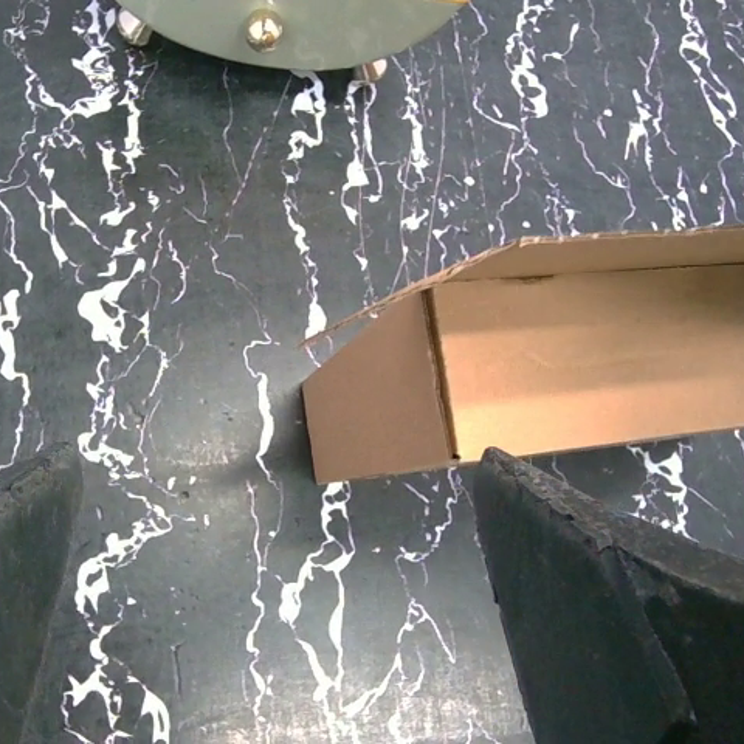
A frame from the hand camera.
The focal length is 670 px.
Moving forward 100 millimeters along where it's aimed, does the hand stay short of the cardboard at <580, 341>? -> Nope.
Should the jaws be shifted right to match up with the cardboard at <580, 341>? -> Yep.
